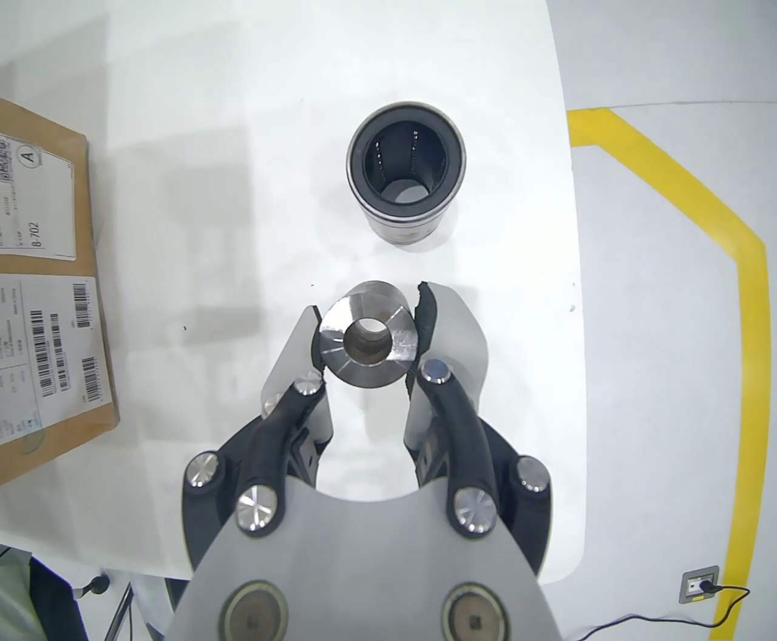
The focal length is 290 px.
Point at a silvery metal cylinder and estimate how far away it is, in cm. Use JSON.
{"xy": [405, 163], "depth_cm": 16.4}
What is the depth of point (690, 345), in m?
0.702
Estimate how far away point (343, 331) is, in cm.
10.1
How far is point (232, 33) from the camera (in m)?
0.192
